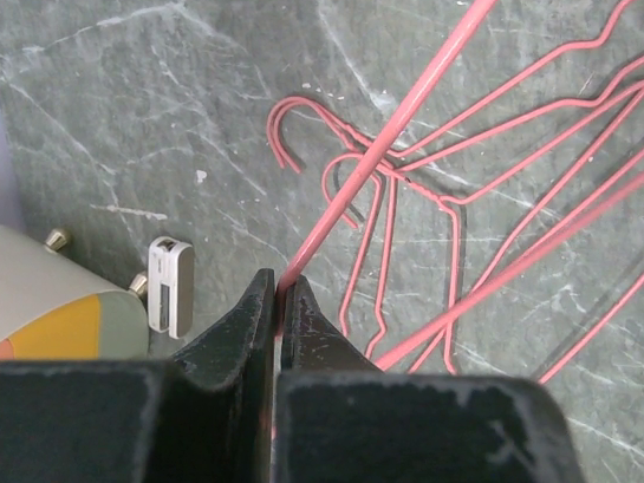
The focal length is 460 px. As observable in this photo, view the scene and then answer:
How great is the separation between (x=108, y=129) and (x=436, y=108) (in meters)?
0.322

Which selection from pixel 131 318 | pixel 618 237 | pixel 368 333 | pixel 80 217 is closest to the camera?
pixel 618 237

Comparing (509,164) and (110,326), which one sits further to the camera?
(110,326)

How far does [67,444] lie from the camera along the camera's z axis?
3.8cm

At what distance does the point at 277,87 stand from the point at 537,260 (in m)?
0.241

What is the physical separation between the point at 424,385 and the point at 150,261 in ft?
1.474

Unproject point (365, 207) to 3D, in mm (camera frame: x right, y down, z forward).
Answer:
(35, -28, 381)

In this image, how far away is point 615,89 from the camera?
0.294 m

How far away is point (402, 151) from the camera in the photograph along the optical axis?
1.158ft

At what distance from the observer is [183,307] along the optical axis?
472 mm

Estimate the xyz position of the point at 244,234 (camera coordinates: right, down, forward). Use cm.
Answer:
(-7.4, -0.7, 43.4)

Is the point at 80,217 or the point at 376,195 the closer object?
the point at 376,195

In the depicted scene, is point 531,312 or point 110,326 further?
point 110,326

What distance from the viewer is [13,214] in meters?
0.541

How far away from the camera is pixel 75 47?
1.433ft

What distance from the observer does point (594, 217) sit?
1.039ft

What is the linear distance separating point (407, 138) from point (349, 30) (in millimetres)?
91

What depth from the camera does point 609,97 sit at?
296 millimetres

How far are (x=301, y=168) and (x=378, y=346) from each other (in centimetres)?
17.3

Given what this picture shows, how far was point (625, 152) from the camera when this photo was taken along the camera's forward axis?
0.303 meters

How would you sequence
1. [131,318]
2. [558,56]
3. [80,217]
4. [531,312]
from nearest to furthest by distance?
[558,56] < [531,312] < [131,318] < [80,217]

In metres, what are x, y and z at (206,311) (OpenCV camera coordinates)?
(-0.121, 0.073, 0.482)

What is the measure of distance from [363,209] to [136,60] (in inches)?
9.89
